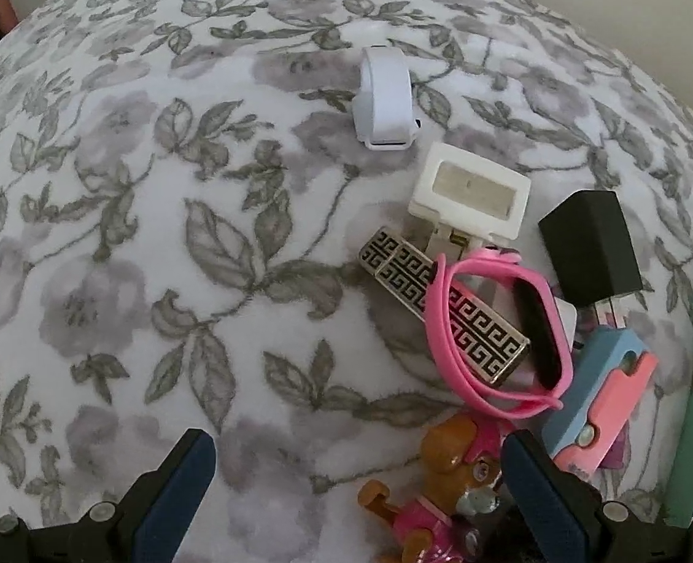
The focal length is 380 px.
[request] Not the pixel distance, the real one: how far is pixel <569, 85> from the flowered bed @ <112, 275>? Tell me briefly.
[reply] Best guess: 32.2 cm.
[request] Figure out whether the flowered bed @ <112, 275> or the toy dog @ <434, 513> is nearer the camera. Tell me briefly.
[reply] The toy dog is closest.
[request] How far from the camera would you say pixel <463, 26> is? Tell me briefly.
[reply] About 25.3 cm from the camera.
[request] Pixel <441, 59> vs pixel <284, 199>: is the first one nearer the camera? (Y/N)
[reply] N
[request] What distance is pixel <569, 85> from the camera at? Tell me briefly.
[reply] Approximately 22.0 cm.
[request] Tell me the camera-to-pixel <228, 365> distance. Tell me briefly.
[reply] I'd say 15.2 cm.
